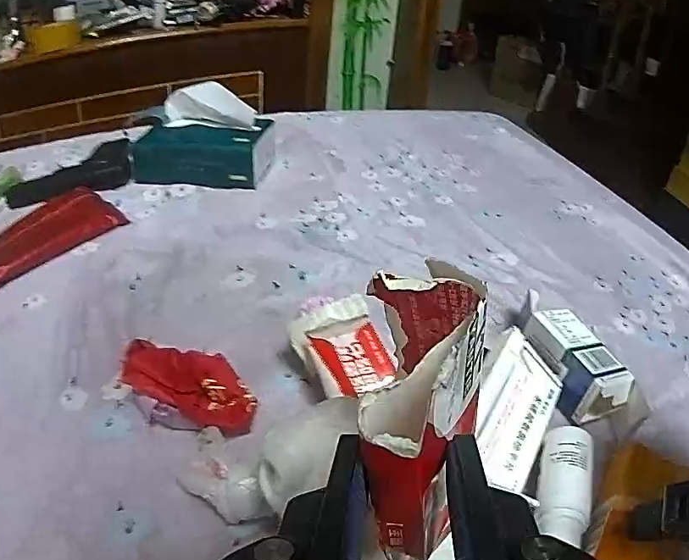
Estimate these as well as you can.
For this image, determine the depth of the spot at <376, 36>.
around 122.3cm
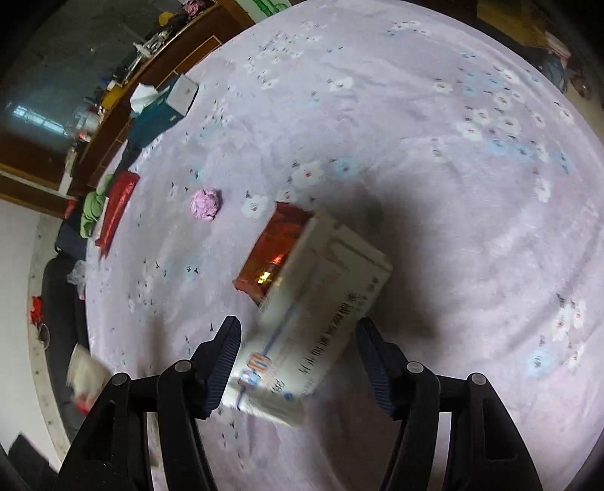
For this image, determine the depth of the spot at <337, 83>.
around 17.3cm
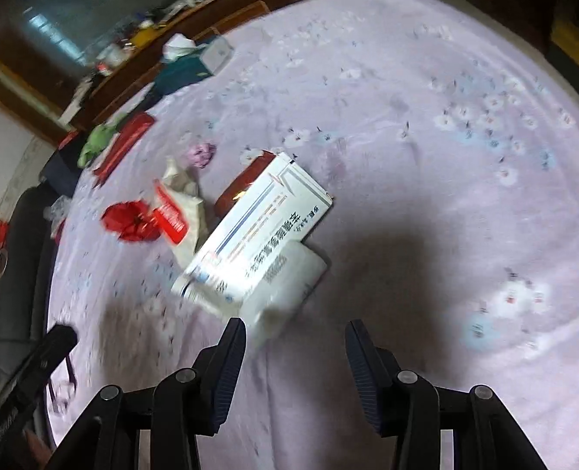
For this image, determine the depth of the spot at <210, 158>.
around 27.9cm
